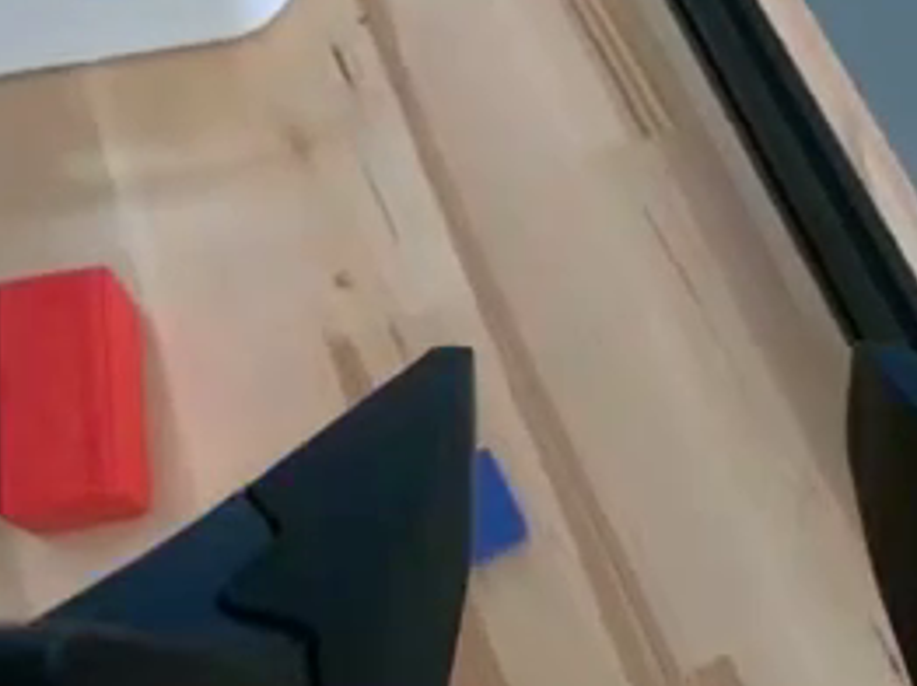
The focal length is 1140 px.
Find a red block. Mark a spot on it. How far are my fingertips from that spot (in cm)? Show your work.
Where the fingertips would meet: pixel (679, 390), depth ≈ 10.9 cm
Red block: pixel (68, 320), depth ≈ 28.8 cm
Forward = object depth - fingertip depth = 28.8 - 10.9 = 17.9 cm
Right of the fingertips ≈ -13.8 cm
Down from the fingertips ≈ 1.3 cm
Straight-line distance = sqrt(forward^2 + right^2 + down^2) = sqrt(17.9^2 + (-13.8)^2 + 1.3^2) = 22.6 cm
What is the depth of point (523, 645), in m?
0.292
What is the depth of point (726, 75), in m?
0.366
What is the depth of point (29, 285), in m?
0.291
